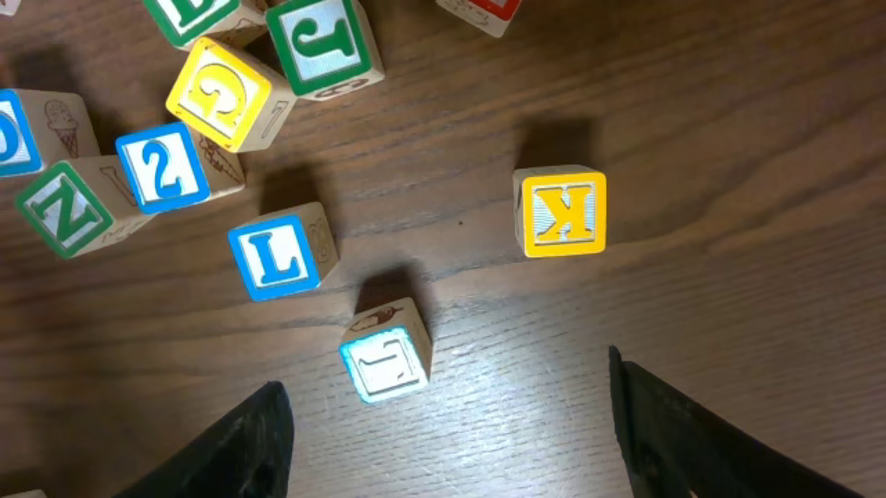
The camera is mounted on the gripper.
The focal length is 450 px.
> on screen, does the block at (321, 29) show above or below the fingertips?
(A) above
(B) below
A
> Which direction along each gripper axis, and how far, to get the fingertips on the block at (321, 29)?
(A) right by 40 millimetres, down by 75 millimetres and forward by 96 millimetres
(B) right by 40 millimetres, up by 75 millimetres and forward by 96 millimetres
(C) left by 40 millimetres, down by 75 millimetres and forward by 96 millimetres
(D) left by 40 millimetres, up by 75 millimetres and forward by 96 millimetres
D
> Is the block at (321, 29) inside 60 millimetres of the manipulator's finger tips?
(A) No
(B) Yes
A
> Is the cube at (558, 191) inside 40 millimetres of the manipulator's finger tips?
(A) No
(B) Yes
A
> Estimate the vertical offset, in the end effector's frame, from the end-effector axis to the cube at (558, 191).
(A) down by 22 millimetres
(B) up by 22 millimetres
B
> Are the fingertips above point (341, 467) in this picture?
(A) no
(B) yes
B
